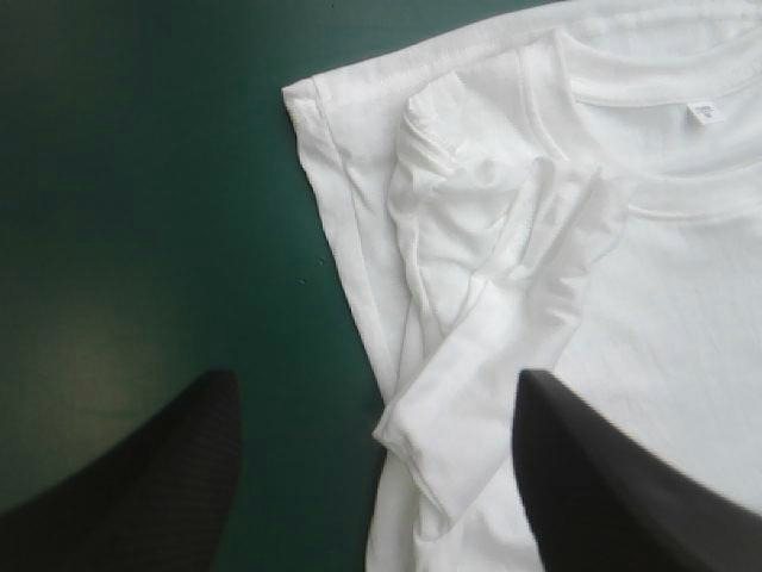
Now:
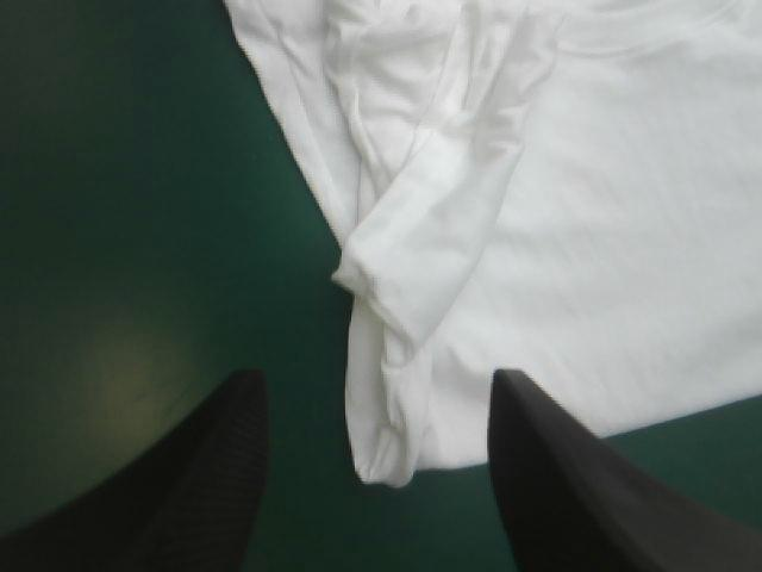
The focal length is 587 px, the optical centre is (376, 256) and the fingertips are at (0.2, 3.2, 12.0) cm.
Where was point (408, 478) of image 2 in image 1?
out of view
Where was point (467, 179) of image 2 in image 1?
[518, 337]
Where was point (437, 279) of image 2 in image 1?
[480, 455]
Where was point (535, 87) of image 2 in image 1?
[600, 255]
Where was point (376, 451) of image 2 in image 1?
out of view
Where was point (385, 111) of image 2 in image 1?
[444, 259]
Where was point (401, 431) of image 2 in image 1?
out of view
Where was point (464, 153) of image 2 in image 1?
[517, 306]
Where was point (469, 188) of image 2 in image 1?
[521, 354]
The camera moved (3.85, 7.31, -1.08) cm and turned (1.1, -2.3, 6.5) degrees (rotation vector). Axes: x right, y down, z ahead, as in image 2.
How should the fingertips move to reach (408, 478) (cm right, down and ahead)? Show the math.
Same point in image 1: out of view, so can't triangulate
Depth by eye ≈ 26.6 cm
Right of the camera = (x − centre x) × depth ÷ focal length = (408 − 376) × 26.6 ÷ 587 = 1.5 cm
Down from the camera = (y − centre y) × depth ÷ focal length = (478 − 256) × 26.6 ÷ 587 = 10.1 cm
Offset = (right, down, depth) − fingertips = (1.5, 10.1, 26.6) − (0.2, 3.2, 12.0) = (1.3, 6.9, 14.6) cm
If I closed now, would that point be between the fingertips? no
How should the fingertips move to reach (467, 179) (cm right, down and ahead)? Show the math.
Same point in image 1: (518, 337)
Lens distortion: small
Corrected for the turn = (518, 337) rotated by (-1.1, 2.3, -6.5) degrees = (553, 331)
Shift in y = 331 − 179 = 152 px
Pixels from centre = 331 − 256 = 75 px
Depth = (focal length × move down − pixels from centre × move ahead) ÷ shift = (587 × 7.31 − 75 × (-1.08)) ÷ 152 = (4290.97 − (-81)) ÷ 152 = 4371.97 ÷ 152 = 28.8 cm
Right of the camera = (x − centre x) × depth ÷ focal length = (467 − 376) × 28.8 ÷ 587 = 4.5 cm
Down from the camera = (y − centre y) × depth ÷ focal length = (179 − 256) × 28.8 ÷ 587 = -3.8 cm
Offset = (right, down, depth) − fingertips = (4.5, -3.8, 28.8) − (0.2, 3.2, 12.0) = (4.3, -7.0, 16.8) cm
If I closed now, would that point be between the fingertips? no
